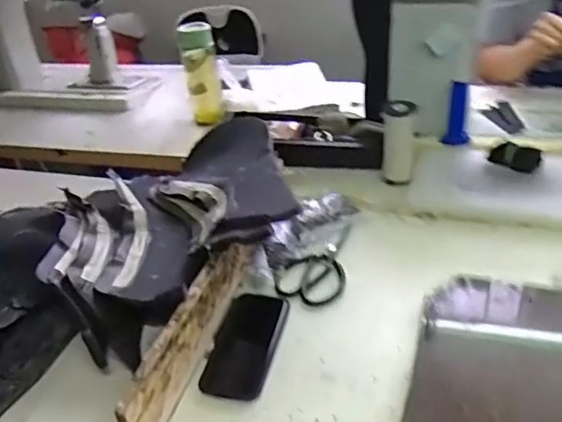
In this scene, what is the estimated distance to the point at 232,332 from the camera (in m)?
0.770

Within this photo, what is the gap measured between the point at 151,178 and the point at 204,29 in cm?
41.1

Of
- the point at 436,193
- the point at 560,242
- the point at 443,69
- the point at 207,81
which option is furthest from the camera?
the point at 207,81

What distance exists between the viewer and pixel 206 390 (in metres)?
0.709

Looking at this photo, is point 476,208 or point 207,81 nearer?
point 476,208

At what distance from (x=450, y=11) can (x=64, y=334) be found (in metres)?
0.869

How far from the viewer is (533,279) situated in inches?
31.31

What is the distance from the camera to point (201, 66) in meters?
1.239

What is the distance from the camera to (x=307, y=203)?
37.29 inches

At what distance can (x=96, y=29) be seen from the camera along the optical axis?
5.047ft

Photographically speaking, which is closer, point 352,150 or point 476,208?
point 476,208

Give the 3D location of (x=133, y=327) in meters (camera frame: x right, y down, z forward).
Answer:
(-0.213, 0.168, 0.802)

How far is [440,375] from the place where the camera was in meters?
0.663

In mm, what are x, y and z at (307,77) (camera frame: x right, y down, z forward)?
(77, -386, 1604)

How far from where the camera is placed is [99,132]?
152.5 centimetres

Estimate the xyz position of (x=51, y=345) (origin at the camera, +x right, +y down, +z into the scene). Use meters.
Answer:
(-0.318, 0.186, 0.768)

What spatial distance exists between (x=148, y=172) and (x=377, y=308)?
0.537 meters

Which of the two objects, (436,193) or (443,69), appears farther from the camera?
(443,69)

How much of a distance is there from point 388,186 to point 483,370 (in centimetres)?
41.6

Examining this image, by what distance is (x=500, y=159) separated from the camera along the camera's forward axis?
0.997 m

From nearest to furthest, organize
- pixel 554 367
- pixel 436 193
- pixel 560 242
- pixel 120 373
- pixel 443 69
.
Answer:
1. pixel 554 367
2. pixel 120 373
3. pixel 560 242
4. pixel 436 193
5. pixel 443 69

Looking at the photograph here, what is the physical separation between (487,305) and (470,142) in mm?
440

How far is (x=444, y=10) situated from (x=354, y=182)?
0.364 meters
